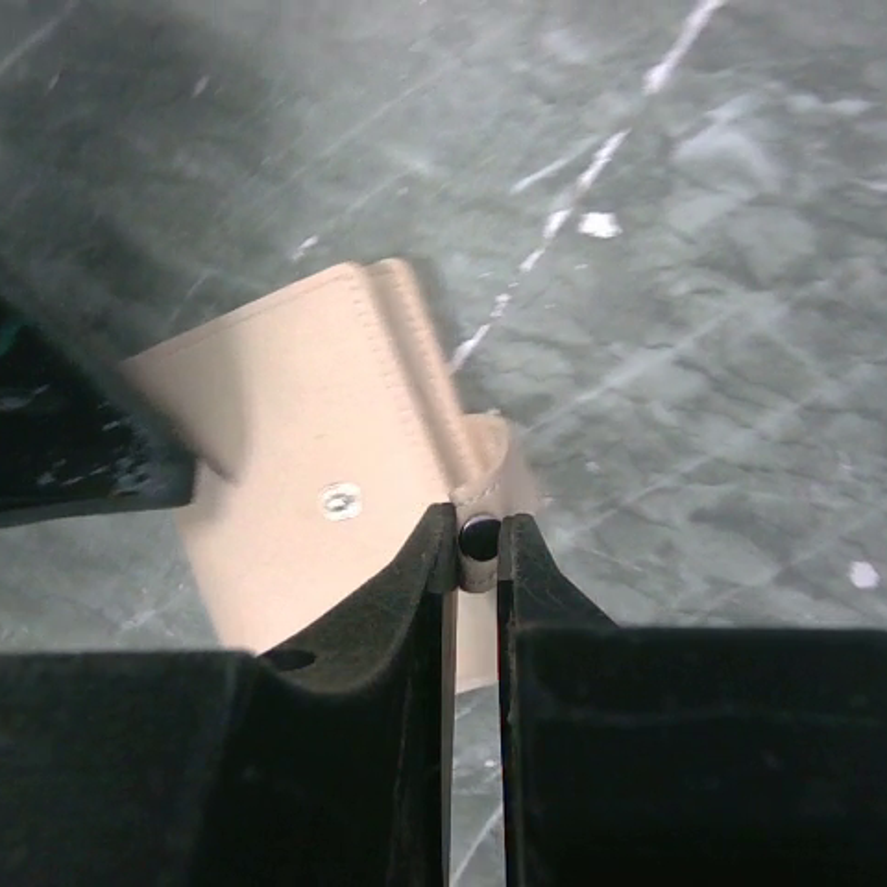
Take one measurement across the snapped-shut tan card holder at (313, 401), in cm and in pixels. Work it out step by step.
Physical size ≈ 7.9 cm
Edge pixels: (178, 512), (454, 387)
Size in the image = √((454 − 178)² + (512 − 387)²) = 303 px
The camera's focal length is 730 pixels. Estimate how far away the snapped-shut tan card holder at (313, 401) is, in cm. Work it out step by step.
Distance from the camera = focal length × physical size ÷ size in the image = 730 × 7.9 ÷ 303 = 19.0 cm
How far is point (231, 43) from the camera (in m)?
0.179
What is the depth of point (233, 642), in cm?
19.3
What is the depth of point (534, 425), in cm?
18.6
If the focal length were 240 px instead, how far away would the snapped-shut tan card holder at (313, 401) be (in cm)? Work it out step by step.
Distance from the camera = focal length × physical size ÷ size in the image = 240 × 7.9 ÷ 303 = 6.3 cm
